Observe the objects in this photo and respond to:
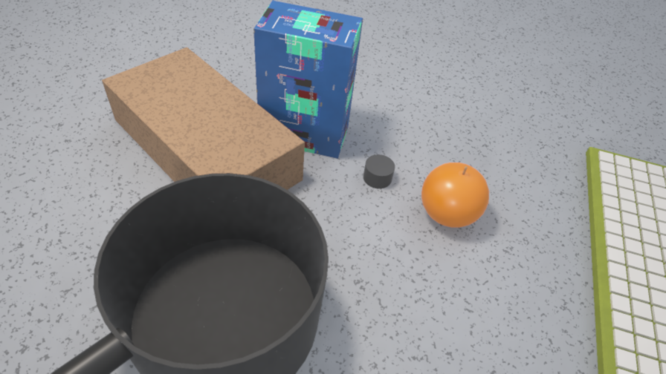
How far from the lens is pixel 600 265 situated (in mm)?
485

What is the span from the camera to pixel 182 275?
45.1 cm

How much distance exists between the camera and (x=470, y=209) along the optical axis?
0.477 meters

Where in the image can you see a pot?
(209, 281)

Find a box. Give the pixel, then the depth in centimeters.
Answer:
[308,72], 49.2 centimeters

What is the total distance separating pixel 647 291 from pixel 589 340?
81mm

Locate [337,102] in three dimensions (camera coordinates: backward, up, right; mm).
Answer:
(-512, 90, 4)

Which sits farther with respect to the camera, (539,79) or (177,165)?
(539,79)

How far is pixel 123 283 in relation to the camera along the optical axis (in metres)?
0.397

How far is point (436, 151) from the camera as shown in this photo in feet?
1.955

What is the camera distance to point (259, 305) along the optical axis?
43.7 cm

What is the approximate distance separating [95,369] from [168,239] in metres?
0.156

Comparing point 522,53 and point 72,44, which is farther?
point 522,53

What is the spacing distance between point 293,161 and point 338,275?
129mm

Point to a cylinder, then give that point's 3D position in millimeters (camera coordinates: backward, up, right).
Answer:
[378, 171], at (-535, 17, 51)

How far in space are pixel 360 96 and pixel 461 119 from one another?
5.47 inches

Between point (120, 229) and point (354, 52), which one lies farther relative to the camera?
point (354, 52)

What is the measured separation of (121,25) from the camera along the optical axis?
2.374 ft

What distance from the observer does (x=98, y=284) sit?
0.340 meters

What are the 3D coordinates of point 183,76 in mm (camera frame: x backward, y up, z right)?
(-558, 128, -172)
